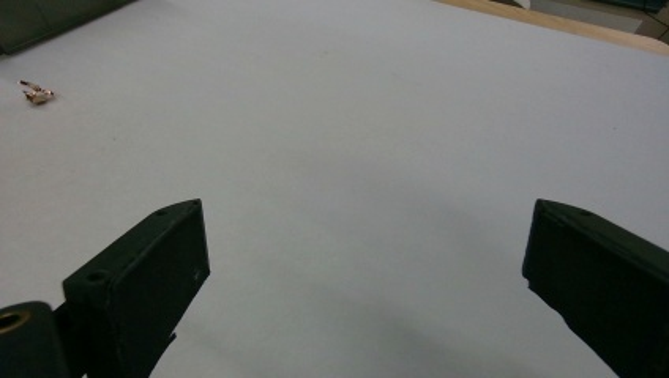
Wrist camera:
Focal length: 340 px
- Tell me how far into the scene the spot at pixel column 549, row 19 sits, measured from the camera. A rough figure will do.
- 37 cm
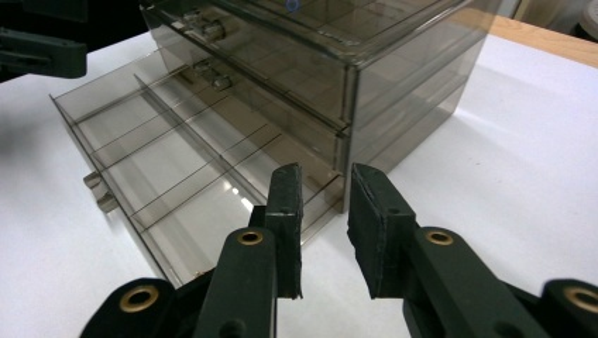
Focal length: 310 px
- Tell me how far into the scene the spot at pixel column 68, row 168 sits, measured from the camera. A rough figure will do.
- 23 cm
